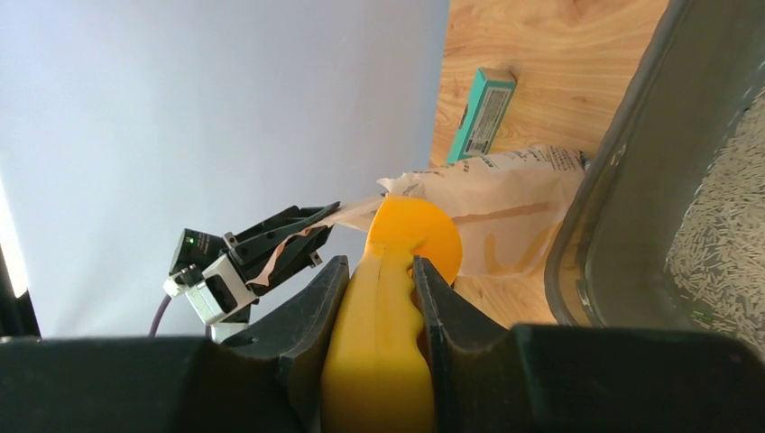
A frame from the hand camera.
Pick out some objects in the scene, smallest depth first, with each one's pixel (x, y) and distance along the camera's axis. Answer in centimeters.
1. gray litter box: [703, 65]; 24.9 cm
2. teal box: [492, 90]; 55.6 cm

